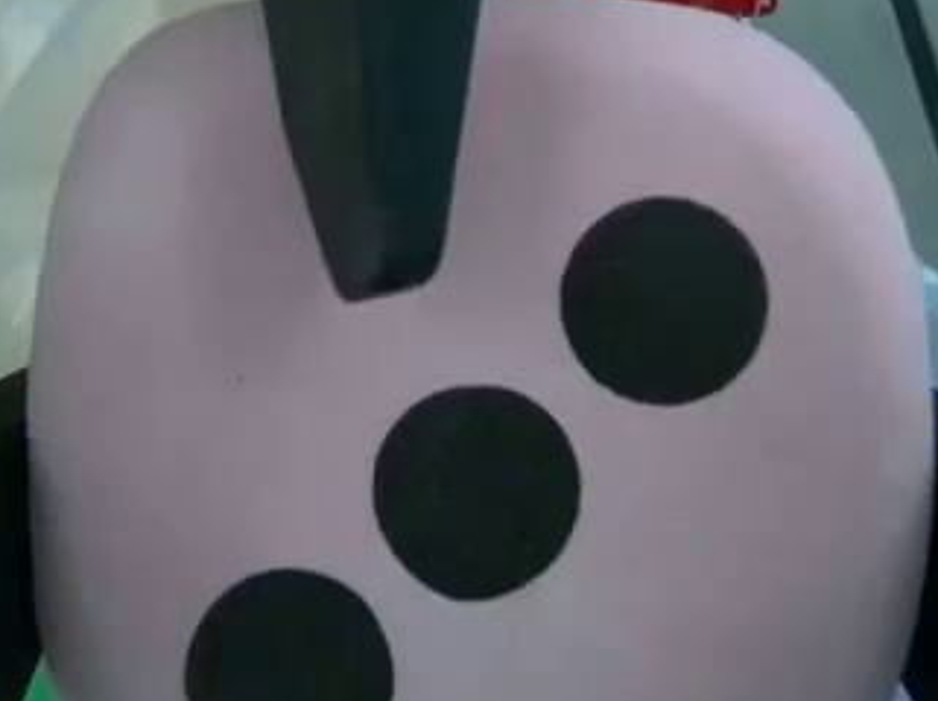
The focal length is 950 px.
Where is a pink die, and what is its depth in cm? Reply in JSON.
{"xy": [501, 506], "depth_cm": 7.2}
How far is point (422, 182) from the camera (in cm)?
6.7
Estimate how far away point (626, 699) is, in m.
0.071
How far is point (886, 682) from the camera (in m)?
0.075
